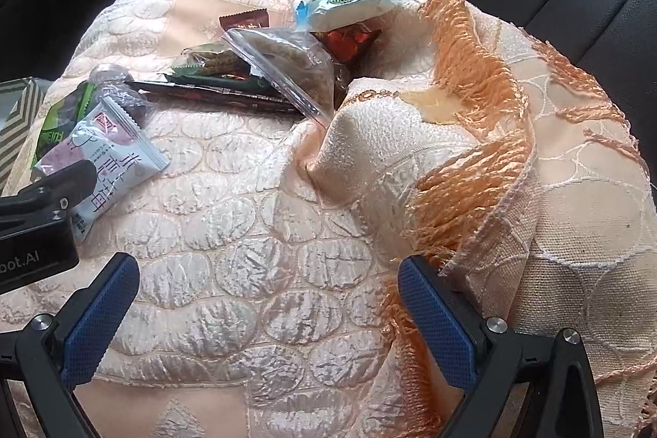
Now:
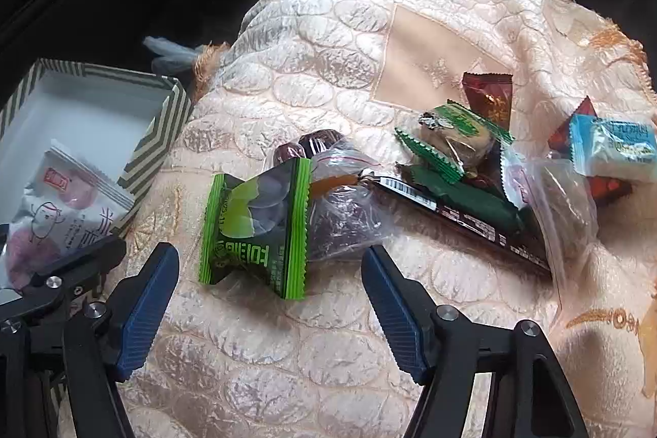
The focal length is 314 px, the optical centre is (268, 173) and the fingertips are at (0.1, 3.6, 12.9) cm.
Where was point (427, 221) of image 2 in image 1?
[181, 101]
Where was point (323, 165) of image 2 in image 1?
[98, 80]
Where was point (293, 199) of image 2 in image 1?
[80, 105]
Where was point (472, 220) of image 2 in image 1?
[208, 87]
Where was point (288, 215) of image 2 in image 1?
[76, 113]
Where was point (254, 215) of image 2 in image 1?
[59, 116]
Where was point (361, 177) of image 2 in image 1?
[120, 79]
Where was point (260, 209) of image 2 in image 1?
[62, 112]
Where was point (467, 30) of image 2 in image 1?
out of view
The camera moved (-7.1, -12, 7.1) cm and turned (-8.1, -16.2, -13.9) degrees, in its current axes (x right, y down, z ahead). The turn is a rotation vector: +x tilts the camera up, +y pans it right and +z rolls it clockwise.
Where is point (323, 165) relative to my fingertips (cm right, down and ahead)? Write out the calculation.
Same point in image 1: (98, 80)
Lens distortion: too large to triangulate
Depth ≈ 14.3 cm
Right of the camera = (x - centre x) × depth / focal length = (323 - 268) × 14.3 / 314 = 2.5 cm
Down from the camera = (y - centre y) × depth / focal length = (165 - 173) × 14.3 / 314 = -0.4 cm
From the fingertips = (right, down, depth) - fingertips = (2.5, -0.4, 14.3) - (0.1, 3.6, 12.9) = (2.4, -4.0, 1.4) cm
If I closed now, would that point be between the fingertips? no
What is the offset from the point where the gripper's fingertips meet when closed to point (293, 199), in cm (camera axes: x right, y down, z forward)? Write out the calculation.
Same point in image 1: (80, 105)
Lens distortion: too large to triangulate
Depth ≈ 13.4 cm
Right of the camera = (x - centre x) × depth / focal length = (293 - 268) × 13.4 / 314 = 1.1 cm
Down from the camera = (y - centre y) × depth / focal length = (199 - 173) × 13.4 / 314 = 1.1 cm
From the fingertips = (right, down, depth) - fingertips = (1.1, 1.1, 13.4) - (0.1, 3.6, 12.9) = (1.0, -2.5, 0.5) cm
If I closed now, would that point be between the fingertips? no
